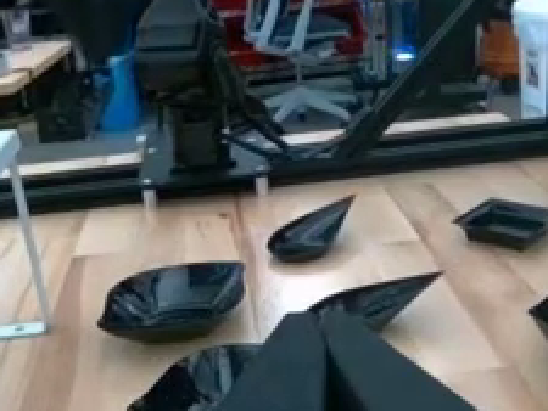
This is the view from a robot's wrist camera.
Depth-wise, of pixel (429, 400) and pixel (215, 64), the nearer is pixel (429, 400).
Relative to the camera, pixel (247, 6) sits at a depth of 360.8 cm.
Comparing pixel (449, 151) and pixel (383, 322), the smaller distance from the camera belongs to pixel (383, 322).
The 3D distance between pixel (429, 400) and pixel (500, 249) comes to 52.8 cm.
The range from the camera to pixel (500, 249) is 58.3 cm.
The camera is separated from pixel (427, 297) by 51.8 cm.
A string stretched from pixel (449, 151) to pixel (247, 6) would measure 297.5 cm.
